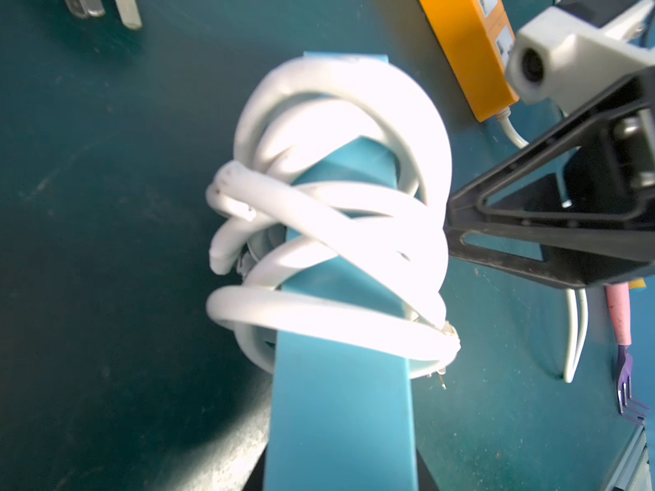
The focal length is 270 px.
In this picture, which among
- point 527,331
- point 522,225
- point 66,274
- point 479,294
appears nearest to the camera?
point 66,274

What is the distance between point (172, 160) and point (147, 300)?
0.166 ft

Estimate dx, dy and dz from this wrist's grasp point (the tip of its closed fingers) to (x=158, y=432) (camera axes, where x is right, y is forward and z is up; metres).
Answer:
(-0.064, 0.006, -0.006)

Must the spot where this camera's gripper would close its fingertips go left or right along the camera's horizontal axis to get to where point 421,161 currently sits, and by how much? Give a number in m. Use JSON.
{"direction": "right", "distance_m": 0.020}

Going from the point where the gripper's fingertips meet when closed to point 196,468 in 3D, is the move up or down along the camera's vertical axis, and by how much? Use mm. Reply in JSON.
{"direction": "down", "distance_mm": 23}

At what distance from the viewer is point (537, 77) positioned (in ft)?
0.513

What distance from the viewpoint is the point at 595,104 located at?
106 millimetres

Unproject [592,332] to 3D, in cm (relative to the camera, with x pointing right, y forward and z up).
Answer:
(35.6, 35.0, -10.9)

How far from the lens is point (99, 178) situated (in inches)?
3.89

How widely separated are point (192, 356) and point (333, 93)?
0.099 m

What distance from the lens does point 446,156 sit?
6.8cm

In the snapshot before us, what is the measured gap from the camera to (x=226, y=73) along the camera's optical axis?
4.97 inches

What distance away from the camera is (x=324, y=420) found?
5.3 cm

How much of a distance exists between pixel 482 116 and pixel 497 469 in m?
0.270

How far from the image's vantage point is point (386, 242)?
62 millimetres

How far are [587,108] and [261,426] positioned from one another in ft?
0.590

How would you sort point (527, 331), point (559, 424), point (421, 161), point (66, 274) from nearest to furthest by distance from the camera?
point (421, 161) < point (66, 274) < point (527, 331) < point (559, 424)

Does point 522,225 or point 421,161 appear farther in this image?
point 522,225

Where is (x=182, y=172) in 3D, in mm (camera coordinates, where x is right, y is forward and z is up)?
(-57, 112, 26)

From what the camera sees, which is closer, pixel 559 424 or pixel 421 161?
pixel 421 161

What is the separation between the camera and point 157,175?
0.354 feet

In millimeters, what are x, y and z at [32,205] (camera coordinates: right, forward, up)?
(-91, 89, 12)

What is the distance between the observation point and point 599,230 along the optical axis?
100 mm

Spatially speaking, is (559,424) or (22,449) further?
(559,424)

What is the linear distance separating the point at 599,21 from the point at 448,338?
171 mm

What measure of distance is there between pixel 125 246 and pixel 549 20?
0.215m

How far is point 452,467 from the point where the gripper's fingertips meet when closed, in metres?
0.147
